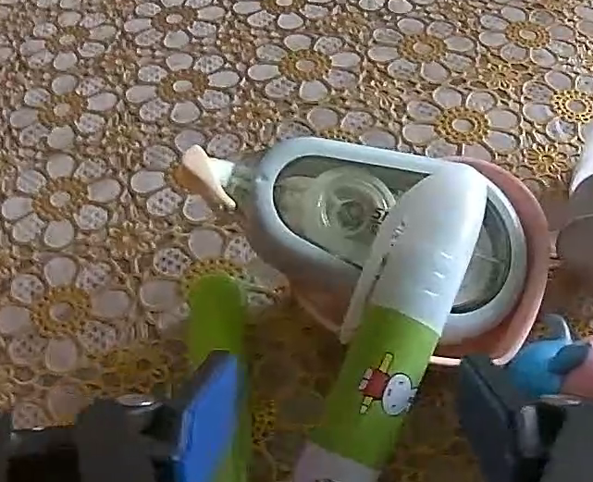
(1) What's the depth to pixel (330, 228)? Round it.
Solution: roughly 18 cm
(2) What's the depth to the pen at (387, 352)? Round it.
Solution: roughly 15 cm
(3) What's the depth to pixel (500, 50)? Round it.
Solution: roughly 27 cm
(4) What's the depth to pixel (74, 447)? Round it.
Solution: roughly 10 cm
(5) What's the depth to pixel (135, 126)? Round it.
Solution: roughly 25 cm
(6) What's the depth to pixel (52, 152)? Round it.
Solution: roughly 25 cm
